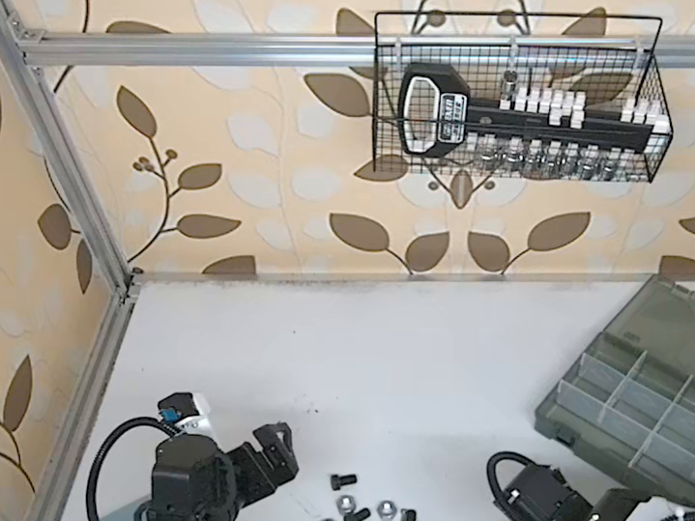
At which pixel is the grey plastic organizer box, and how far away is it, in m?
(685, 395), 1.059 m
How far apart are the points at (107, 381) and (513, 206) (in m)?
0.698
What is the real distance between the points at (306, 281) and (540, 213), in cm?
41.2
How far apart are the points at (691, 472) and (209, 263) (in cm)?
85.2
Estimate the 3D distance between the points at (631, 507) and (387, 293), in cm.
67.0
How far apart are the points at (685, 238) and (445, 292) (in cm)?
41.4
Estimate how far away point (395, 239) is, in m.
1.204
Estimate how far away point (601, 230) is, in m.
1.187
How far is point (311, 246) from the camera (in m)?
1.215
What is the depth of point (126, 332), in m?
1.169
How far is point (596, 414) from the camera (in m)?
1.016
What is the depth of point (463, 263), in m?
1.250
